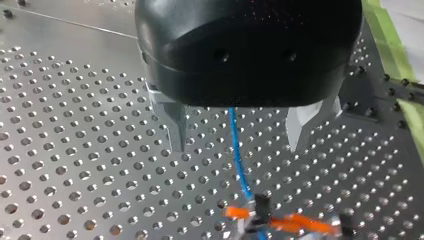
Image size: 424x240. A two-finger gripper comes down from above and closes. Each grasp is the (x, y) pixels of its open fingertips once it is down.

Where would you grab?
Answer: [[221, 161], [253, 163]]

